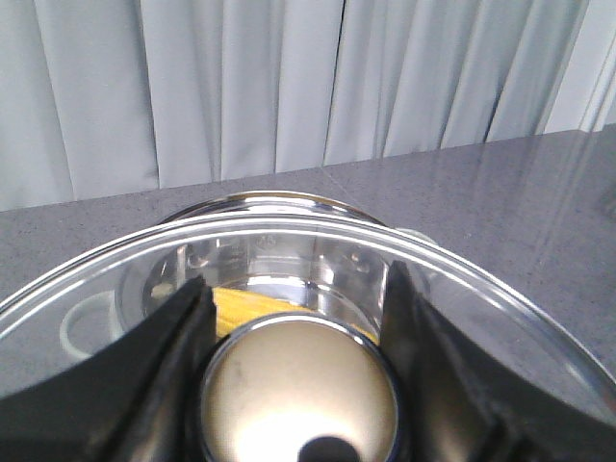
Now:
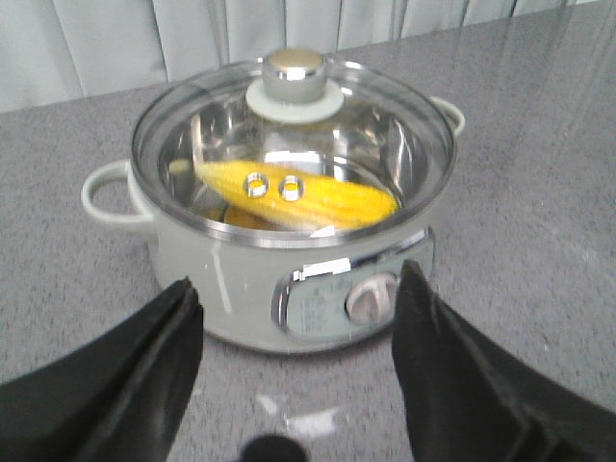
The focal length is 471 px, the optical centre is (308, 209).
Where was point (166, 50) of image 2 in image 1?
[160, 160]
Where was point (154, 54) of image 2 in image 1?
[148, 163]
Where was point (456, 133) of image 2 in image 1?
hidden
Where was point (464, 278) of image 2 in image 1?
hidden
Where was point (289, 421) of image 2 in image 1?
out of view
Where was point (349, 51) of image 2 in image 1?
[335, 167]
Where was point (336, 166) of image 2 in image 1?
[320, 293]
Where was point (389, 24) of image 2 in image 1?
[372, 144]
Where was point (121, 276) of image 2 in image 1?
hidden
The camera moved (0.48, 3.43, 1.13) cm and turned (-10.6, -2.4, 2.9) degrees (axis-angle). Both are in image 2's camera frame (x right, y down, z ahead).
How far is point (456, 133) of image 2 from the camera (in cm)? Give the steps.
In image 1: hidden, so can't triangulate
Depth by eye: about 38.1 cm
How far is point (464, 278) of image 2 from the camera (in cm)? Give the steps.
In image 1: hidden, so can't triangulate
Depth by eye: about 42.7 cm
